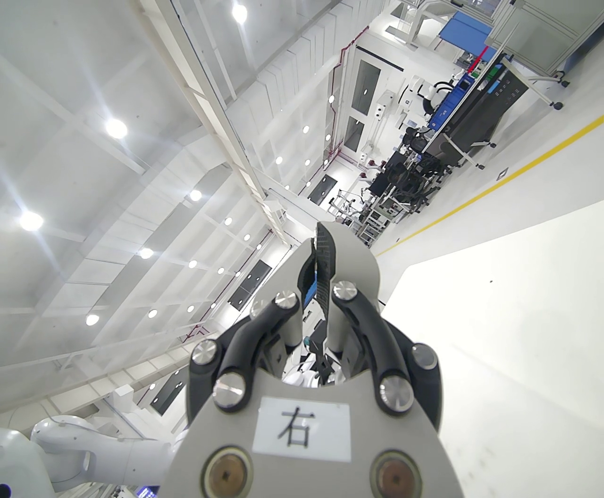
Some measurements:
1. How far away does the point at (194, 203) sit from the point where this was shot?
From the look of it, the point at (194, 203) is 4.30 m from the camera.
2. Calculate the distance from the point at (132, 242) to the point at (552, 128).
The actual distance between the point at (132, 242) and the point at (552, 128) is close to 5.18 m.
3. Verify: the point at (552, 128) has smaller depth from the camera than the point at (132, 242).
yes
4. Is it the point at (368, 133) or the point at (237, 52) that's farther from the camera?
In this photo, of the point at (368, 133) and the point at (237, 52), the more distant one is the point at (368, 133).
